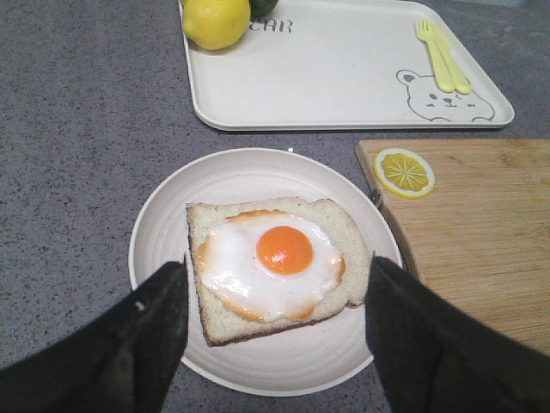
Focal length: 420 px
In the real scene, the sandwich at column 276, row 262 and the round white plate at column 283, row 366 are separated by 2.6 in, point to point.
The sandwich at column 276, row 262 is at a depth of 11.8 in.
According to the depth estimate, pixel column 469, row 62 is 22.3 in from the camera.
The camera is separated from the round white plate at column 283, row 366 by 10.9 in.
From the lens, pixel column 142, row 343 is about 3.2 in away.
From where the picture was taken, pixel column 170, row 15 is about 20.4 in away.
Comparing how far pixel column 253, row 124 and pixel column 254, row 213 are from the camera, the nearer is pixel column 254, row 213.
